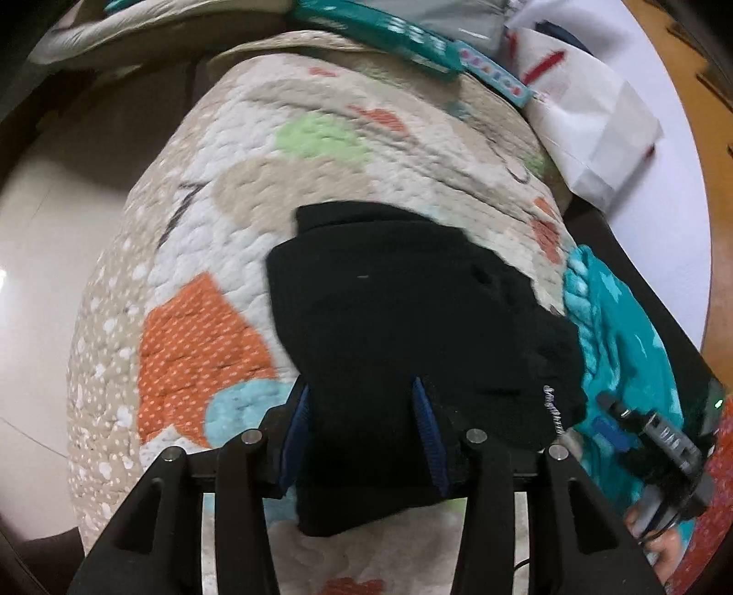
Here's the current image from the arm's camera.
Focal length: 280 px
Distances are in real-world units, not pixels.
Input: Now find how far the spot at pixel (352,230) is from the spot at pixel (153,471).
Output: Approximately 0.150 meters.
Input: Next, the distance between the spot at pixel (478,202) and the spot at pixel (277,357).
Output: Roughly 0.315 meters.
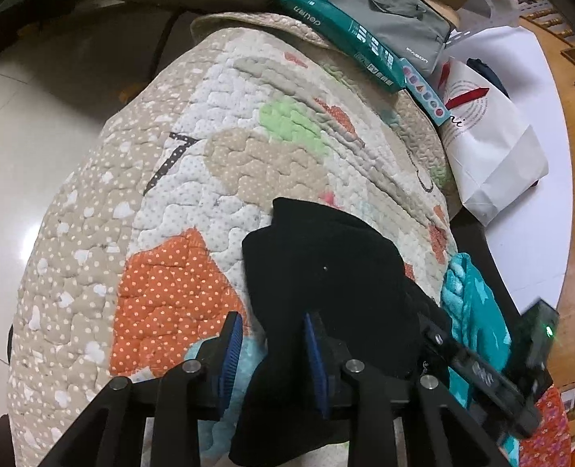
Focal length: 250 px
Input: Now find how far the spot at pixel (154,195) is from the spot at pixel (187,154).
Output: Approximately 0.044 meters.
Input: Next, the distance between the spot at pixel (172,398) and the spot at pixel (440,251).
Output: Roughly 0.527 meters.
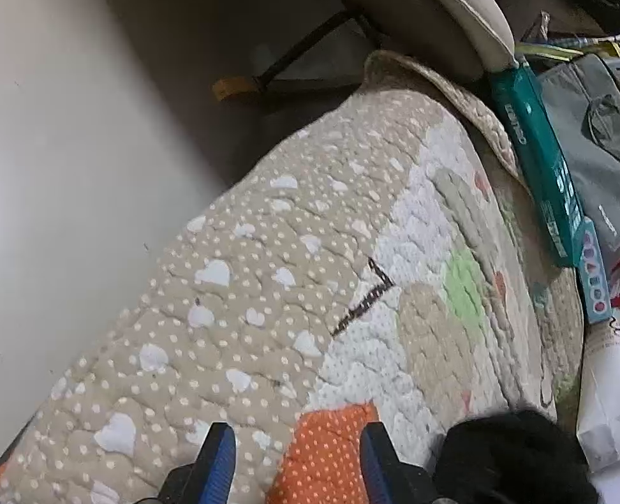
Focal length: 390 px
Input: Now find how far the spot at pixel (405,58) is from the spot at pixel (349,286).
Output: Approximately 0.342 meters.
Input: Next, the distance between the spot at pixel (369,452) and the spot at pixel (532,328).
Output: Roughly 0.550 meters.
